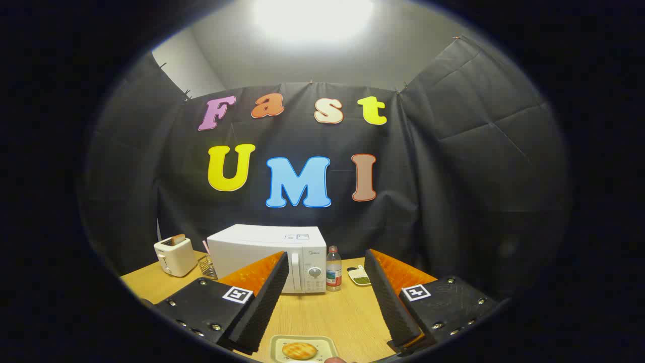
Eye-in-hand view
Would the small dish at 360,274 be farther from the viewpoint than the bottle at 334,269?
Yep.
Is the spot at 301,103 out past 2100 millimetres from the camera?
Nope.
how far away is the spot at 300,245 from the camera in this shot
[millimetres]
454 millimetres.
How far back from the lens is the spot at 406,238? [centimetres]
80.2 centimetres.
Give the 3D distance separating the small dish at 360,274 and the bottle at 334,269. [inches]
8.2 inches.
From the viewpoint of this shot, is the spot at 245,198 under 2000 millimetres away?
Yep.
